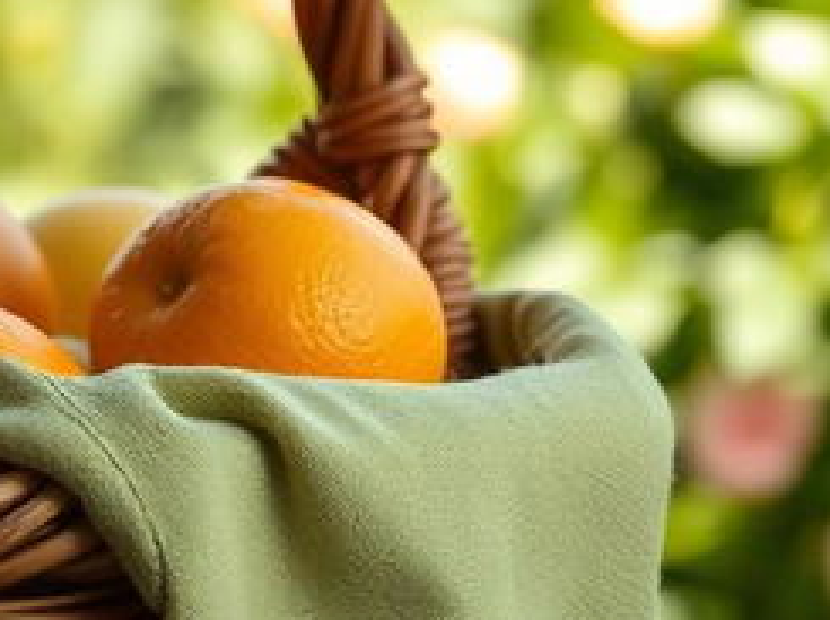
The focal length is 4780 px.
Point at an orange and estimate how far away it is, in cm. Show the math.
Position in the image: (272, 289)
Opposite edges: (106, 276), (438, 299)
Apparent size = √((438 − 106)² + (299 − 276)²) = 333 px
Actual size ≈ 7.7 cm
Depth = focal length × actual size / apparent size = 4780 × 7.7 / 333 = 110.5 cm
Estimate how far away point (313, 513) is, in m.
1.019
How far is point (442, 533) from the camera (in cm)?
102.8
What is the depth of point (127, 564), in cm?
100.5
